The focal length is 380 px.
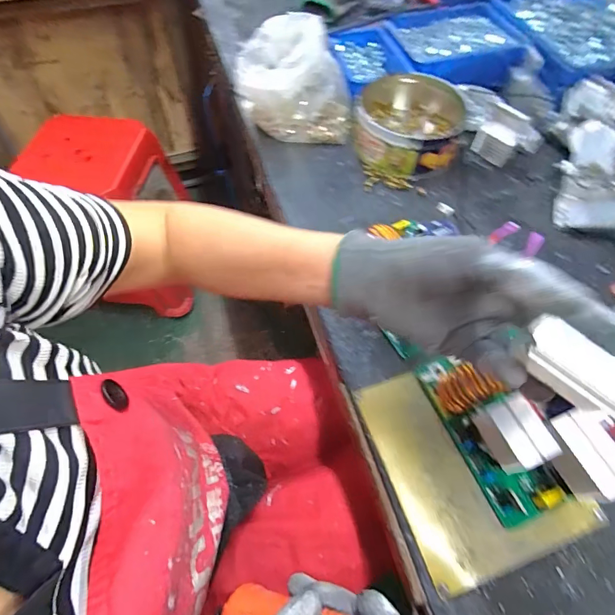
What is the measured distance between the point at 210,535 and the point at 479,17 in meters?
0.845

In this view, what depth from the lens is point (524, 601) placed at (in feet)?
0.950

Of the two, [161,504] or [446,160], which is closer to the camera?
[161,504]

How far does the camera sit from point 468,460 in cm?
33.5

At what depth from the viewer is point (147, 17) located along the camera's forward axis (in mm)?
1083

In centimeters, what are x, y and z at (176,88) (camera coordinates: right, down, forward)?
(-45.3, -75.6, 129.9)

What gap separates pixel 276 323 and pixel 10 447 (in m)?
1.081

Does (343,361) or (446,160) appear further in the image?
(446,160)

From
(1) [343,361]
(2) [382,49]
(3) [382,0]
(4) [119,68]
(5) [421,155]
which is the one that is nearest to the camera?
(1) [343,361]

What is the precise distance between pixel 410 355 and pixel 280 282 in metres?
0.171

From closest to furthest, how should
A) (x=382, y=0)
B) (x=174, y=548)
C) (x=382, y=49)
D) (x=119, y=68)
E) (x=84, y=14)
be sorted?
1. (x=174, y=548)
2. (x=382, y=49)
3. (x=382, y=0)
4. (x=84, y=14)
5. (x=119, y=68)

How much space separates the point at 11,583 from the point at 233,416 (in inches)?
12.00

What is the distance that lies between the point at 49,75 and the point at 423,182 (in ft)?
4.294

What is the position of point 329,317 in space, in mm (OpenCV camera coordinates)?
(24, 11, 412)

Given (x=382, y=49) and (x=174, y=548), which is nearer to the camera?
(x=174, y=548)

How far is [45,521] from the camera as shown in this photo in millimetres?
193

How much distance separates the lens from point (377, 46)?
62.0 cm

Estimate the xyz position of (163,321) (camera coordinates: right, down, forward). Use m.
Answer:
(-0.481, 0.045, 1.259)

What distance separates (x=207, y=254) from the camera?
31.7 cm

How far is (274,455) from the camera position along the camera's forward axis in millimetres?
484

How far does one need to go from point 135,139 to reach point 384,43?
759mm

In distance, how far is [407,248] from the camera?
0.748 feet

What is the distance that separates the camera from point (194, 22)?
1079mm
